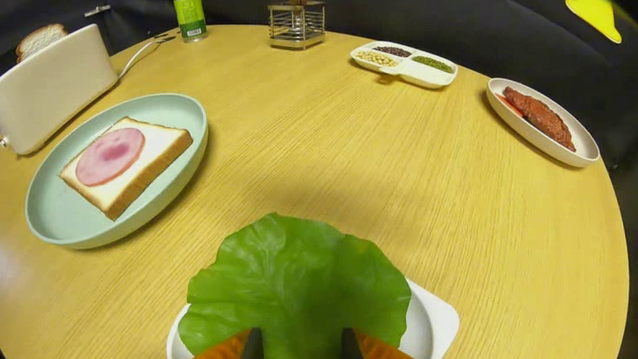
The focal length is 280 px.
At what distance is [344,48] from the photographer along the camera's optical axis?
0.477 meters

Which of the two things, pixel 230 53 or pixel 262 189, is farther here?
pixel 230 53

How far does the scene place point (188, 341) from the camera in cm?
11.9

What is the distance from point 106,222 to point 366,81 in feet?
1.193

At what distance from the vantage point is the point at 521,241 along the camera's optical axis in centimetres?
19.6

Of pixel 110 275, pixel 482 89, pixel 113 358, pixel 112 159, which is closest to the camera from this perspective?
pixel 113 358

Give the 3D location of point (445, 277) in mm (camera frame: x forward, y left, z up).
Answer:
(174, -90, -75)

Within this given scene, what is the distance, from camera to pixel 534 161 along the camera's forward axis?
273mm

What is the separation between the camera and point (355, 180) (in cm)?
23.9

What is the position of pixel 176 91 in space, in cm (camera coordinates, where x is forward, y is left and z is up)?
(37.9, 21.1, 16.3)

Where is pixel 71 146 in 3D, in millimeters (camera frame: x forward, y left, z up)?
(246, 294, 64)

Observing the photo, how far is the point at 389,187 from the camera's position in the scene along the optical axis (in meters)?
0.234

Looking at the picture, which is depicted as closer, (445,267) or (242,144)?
(445,267)

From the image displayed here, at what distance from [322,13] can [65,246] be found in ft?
1.813

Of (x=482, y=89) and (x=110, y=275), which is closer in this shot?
(x=110, y=275)

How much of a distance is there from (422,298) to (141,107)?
0.361 m

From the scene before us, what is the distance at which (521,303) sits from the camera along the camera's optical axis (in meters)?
0.156

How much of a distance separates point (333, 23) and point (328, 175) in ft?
1.782

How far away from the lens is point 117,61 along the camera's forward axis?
52.8 cm

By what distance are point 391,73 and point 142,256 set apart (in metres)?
0.390

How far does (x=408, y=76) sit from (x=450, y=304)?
33.8cm

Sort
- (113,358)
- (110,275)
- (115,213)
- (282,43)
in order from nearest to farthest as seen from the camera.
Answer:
(113,358) < (110,275) < (115,213) < (282,43)

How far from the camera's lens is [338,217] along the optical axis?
0.687 ft
